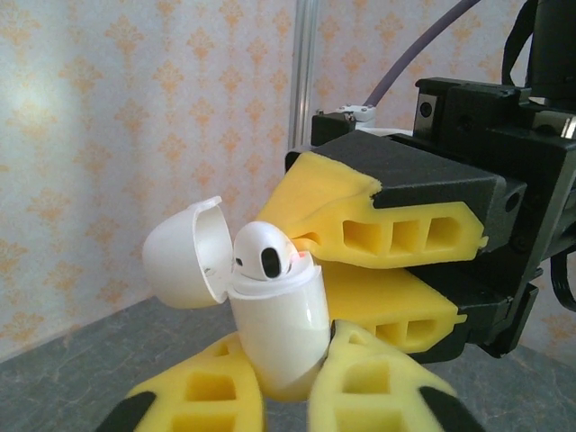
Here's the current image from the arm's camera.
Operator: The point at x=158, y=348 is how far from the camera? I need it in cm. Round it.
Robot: 57 centimeters
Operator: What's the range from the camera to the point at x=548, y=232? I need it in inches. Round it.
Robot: 4 inches
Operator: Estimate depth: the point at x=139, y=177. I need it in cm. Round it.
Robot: 63 centimeters
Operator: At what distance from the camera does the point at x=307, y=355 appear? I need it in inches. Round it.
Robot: 3 inches
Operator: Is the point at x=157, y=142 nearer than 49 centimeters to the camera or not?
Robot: No
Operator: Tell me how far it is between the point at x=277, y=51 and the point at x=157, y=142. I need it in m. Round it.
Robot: 0.35 meters
